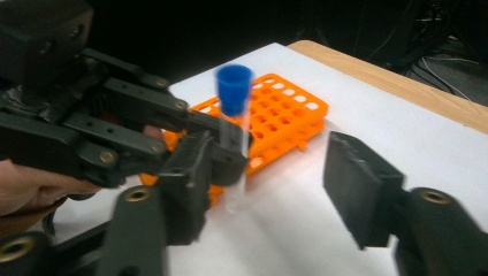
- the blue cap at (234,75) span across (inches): 0.5
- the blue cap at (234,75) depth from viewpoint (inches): 4.2
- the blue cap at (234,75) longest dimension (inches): 0.9
